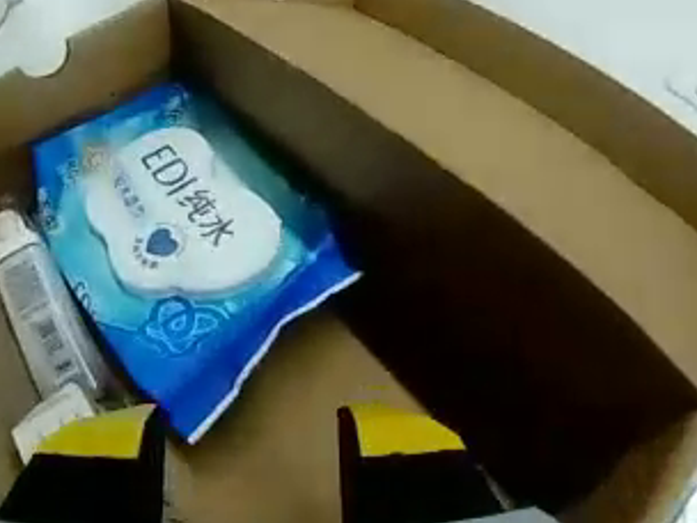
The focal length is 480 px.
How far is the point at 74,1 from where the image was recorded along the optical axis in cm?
42.7

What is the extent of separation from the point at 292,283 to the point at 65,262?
0.112 metres

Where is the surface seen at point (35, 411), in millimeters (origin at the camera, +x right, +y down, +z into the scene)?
(-91, 49, 119)

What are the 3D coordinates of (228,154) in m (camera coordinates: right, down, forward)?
(-0.058, -0.052, 0.228)

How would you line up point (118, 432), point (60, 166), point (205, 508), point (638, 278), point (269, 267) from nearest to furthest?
point (118, 432) → point (638, 278) → point (205, 508) → point (269, 267) → point (60, 166)

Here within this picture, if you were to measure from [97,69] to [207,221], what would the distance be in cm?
10.8

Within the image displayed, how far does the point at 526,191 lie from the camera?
0.144m

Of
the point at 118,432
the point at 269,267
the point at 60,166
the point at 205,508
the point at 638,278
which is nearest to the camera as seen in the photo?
the point at 118,432

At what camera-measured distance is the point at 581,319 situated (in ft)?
0.397

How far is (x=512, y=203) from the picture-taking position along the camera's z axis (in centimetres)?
12.9

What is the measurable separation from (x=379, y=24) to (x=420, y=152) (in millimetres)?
202

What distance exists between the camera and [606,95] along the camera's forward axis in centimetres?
22.3

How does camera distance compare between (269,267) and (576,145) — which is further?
(576,145)

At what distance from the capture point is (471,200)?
136mm

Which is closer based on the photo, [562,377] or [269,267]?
[562,377]

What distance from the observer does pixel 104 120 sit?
229 millimetres

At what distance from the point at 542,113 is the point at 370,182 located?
14.4 cm

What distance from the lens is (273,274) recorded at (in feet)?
0.621

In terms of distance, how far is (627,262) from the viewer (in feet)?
0.431

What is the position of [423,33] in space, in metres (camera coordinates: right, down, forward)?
(0.054, -0.145, 0.289)

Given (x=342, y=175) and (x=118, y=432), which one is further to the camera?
(x=342, y=175)

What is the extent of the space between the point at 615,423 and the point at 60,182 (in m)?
0.263

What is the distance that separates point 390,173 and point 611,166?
0.147m
